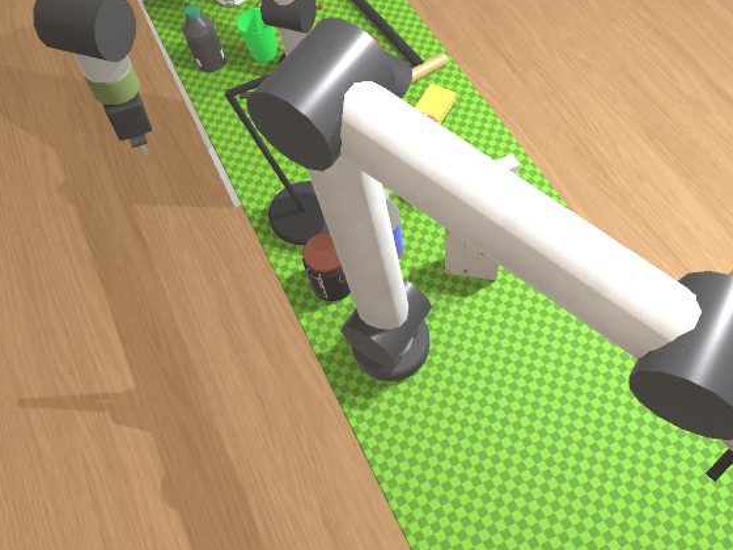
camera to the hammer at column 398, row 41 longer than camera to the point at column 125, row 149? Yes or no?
no

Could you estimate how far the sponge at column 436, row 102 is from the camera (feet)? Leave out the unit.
4.7

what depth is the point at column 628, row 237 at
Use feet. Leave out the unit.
7.5

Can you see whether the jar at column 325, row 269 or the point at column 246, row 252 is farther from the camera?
point at column 246, row 252

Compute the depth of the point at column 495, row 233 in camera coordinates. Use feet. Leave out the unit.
2.1

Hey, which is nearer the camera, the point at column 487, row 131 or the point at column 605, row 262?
point at column 605, row 262

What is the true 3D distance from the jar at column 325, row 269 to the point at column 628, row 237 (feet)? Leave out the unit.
4.8

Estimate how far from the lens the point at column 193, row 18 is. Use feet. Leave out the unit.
4.8

